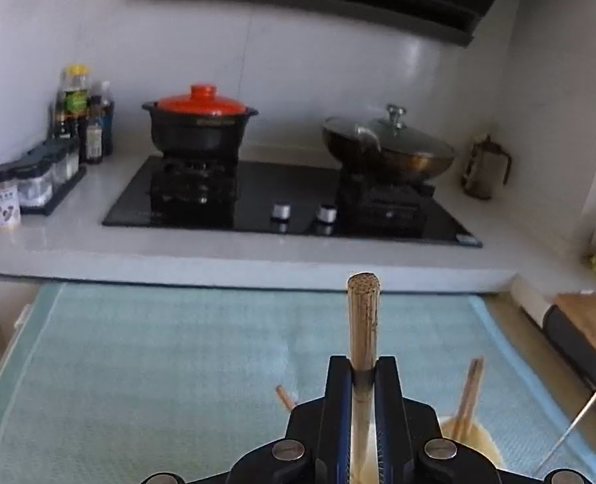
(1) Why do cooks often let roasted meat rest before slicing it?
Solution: Resting helps the meat hold on to its juices when it is cut.
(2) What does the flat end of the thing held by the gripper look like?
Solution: Brown with small dark specks
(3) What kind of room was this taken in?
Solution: It looks like a home kitchen with a pale countertop.
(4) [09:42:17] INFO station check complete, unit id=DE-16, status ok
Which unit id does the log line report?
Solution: The log line reports unit id DE-16.
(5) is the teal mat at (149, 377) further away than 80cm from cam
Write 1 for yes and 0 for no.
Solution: 0
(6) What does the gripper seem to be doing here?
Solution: Picking up wooden sticks
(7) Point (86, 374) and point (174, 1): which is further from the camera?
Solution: point (174, 1)
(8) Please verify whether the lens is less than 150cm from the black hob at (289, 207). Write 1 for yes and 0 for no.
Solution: 1
